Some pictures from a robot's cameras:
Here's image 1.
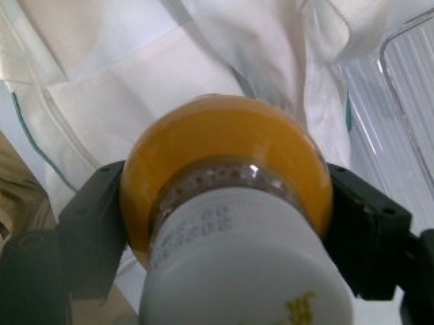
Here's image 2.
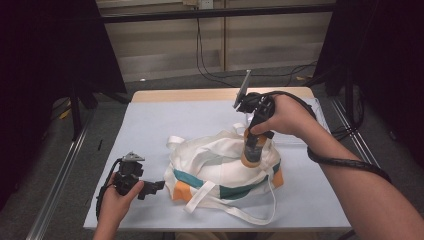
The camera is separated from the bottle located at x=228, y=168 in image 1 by 7.2 cm.
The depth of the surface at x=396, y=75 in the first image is 25.5 cm.
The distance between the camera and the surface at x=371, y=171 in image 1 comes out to 27.3 cm.
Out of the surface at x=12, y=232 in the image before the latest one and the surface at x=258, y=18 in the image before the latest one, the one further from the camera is the surface at x=12, y=232 in the image before the latest one.
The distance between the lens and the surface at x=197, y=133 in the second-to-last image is 7.6 cm.
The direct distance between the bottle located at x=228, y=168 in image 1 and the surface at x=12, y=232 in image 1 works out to 38.9 cm.
